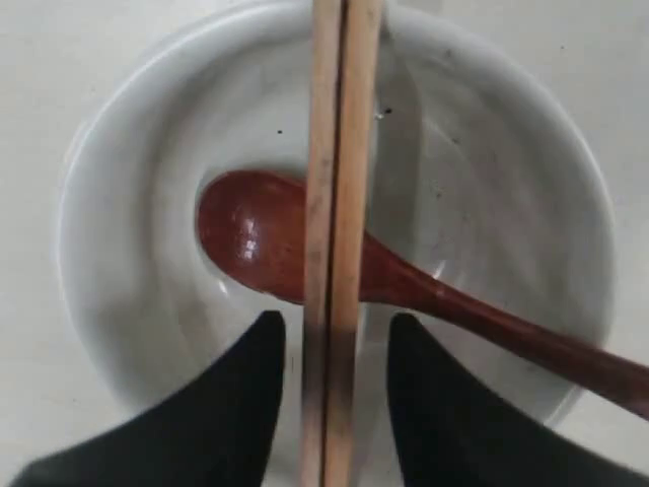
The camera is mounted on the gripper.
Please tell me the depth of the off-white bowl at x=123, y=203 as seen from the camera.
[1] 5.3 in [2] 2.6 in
[1] 5.3 in

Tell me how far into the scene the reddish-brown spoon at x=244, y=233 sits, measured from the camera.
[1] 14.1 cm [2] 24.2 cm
[1] 14.1 cm

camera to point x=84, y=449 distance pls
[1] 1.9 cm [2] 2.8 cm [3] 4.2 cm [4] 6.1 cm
[4] 6.1 cm

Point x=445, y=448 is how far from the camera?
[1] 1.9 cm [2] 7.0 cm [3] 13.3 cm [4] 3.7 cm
[2] 7.0 cm

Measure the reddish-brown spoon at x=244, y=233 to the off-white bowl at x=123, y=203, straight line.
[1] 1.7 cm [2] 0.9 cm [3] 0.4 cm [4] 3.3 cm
[4] 3.3 cm

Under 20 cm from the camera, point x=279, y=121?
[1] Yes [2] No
[1] Yes

